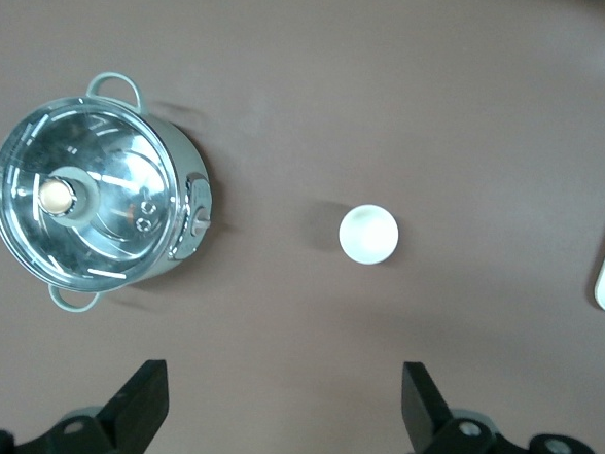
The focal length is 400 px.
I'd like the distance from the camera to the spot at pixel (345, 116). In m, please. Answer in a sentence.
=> The depth of the spot at pixel (345, 116) is 0.594 m.
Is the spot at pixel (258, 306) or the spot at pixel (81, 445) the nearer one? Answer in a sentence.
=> Between the spot at pixel (258, 306) and the spot at pixel (81, 445), the one more in the foreground is the spot at pixel (81, 445).
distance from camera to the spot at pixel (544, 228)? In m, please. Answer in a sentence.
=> In camera coordinates, the spot at pixel (544, 228) has a depth of 0.583 m.
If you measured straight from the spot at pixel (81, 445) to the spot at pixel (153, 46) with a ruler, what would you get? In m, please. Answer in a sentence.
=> Measured point to point, the spot at pixel (81, 445) and the spot at pixel (153, 46) are 0.629 m apart.
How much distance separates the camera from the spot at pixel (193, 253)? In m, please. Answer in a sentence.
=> Seen from the camera, the spot at pixel (193, 253) lies at a depth of 0.628 m.
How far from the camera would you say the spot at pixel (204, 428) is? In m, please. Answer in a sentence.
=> The distance between the lens and the spot at pixel (204, 428) is 0.647 m.
